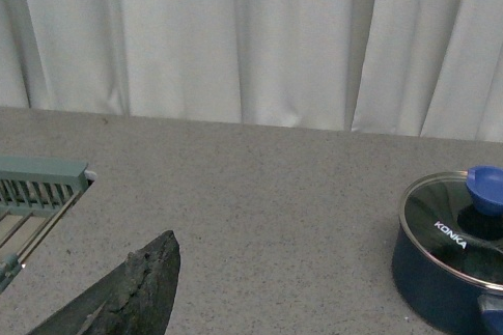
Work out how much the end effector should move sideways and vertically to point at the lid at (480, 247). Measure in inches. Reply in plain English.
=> Correction is 5.7 in to the right and 7.1 in down.
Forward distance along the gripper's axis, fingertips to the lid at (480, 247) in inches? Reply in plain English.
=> Something like 8.3 in.
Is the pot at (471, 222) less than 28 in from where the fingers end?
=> Yes.
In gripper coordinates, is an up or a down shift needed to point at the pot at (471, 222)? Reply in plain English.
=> In the gripper frame, the vertical direction toward the pot at (471, 222) is down.
